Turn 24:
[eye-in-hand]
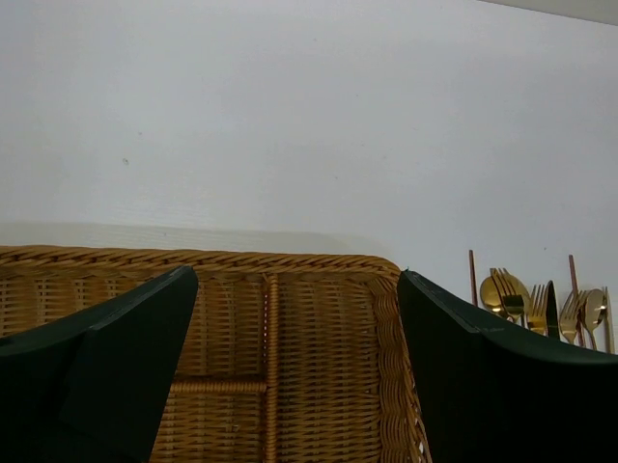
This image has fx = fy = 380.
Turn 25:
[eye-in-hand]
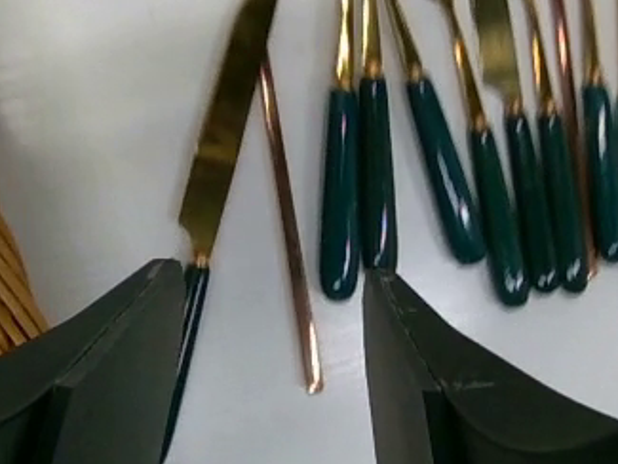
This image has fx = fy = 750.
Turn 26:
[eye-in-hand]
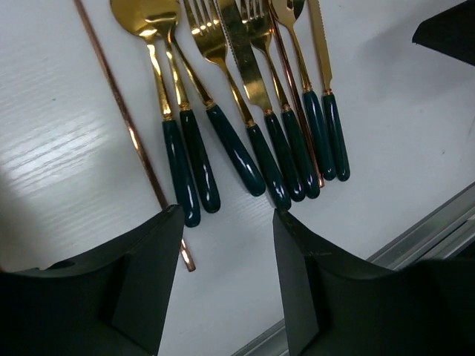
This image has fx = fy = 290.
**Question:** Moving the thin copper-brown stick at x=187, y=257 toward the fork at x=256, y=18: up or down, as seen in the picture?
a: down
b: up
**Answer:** b

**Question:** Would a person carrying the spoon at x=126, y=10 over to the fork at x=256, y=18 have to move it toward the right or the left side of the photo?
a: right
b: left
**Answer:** a

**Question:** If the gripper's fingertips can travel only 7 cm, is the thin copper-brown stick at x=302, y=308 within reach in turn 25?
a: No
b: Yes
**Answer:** a

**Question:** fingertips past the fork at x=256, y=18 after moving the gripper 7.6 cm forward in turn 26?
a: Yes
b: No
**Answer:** b

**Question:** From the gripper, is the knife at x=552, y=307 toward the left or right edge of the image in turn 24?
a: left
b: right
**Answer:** b

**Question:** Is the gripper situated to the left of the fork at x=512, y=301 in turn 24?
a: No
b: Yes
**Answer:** b

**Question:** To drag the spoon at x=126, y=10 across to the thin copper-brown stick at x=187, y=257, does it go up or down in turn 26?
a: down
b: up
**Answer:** a

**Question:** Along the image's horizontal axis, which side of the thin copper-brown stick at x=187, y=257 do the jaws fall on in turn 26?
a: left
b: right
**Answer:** b

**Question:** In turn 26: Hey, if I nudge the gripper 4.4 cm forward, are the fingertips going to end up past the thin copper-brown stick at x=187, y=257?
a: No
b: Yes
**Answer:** b

